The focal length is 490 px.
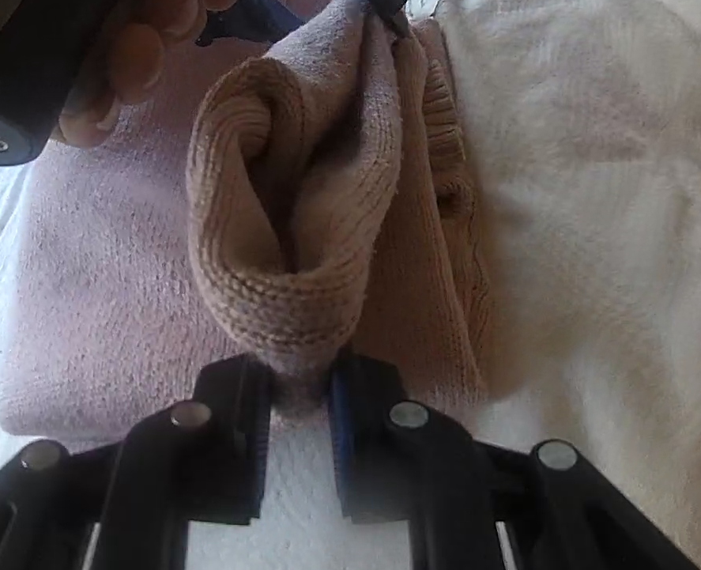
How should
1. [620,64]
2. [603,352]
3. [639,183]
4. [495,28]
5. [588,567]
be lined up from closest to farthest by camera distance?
[588,567]
[603,352]
[639,183]
[620,64]
[495,28]

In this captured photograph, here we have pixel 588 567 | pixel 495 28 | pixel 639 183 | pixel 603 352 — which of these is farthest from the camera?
pixel 495 28

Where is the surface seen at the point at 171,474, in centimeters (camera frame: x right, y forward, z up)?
(-2.6, 6.7, -3.0)

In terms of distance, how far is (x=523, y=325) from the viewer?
0.16 metres

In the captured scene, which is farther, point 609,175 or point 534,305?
point 609,175

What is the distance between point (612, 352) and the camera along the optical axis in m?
0.15

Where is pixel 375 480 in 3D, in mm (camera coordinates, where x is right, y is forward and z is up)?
(5, 78, -34)

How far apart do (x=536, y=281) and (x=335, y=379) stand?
104mm

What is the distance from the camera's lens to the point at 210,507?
7.4 cm

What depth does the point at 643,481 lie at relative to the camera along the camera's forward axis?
121 millimetres

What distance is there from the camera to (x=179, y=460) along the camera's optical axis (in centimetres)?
7.1

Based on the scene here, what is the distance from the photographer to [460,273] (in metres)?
0.18

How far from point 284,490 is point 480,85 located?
0.22 meters

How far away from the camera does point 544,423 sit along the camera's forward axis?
141 millimetres

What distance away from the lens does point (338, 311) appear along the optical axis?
100 millimetres

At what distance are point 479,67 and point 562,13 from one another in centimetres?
8.4

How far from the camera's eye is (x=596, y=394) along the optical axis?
0.463 ft

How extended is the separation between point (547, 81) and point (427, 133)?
89 mm

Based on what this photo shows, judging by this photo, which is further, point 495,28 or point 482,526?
point 495,28

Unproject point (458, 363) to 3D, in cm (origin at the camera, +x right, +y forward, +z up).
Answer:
(3.4, 14.8, -2.5)

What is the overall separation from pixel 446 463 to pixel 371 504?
0.050ft

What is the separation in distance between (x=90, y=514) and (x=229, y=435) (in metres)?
0.03

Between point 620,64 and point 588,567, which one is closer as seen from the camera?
point 588,567
